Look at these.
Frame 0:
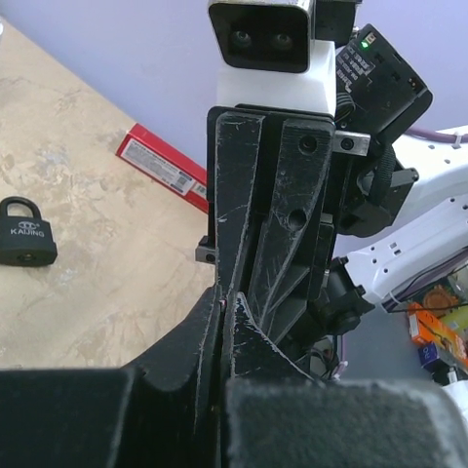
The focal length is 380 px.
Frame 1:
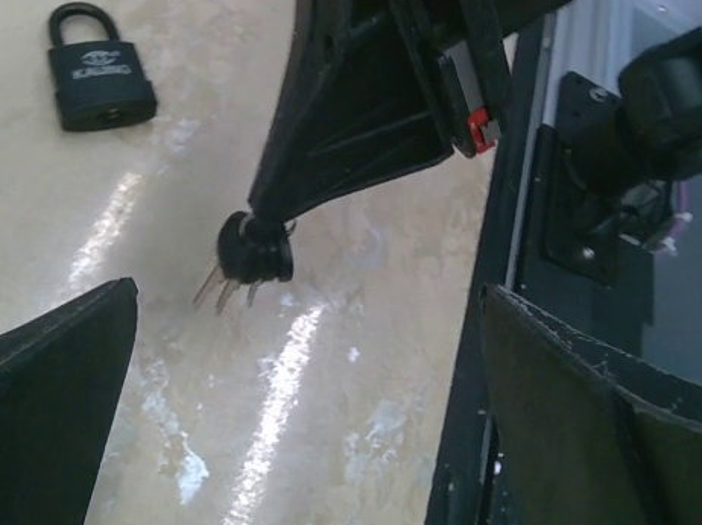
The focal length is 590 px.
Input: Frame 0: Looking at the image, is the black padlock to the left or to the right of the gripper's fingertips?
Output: left
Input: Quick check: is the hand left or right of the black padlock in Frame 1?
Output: right
